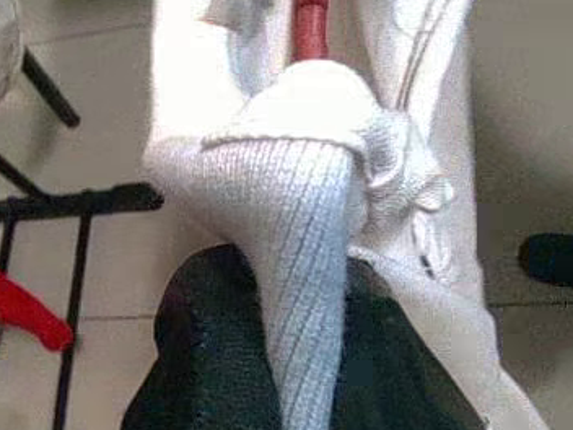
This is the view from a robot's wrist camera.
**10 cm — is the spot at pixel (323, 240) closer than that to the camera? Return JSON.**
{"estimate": true}

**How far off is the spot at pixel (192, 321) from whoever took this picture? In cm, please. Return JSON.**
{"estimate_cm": 6.6}

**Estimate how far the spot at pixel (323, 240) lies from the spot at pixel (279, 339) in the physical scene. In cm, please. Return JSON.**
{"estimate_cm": 1.1}

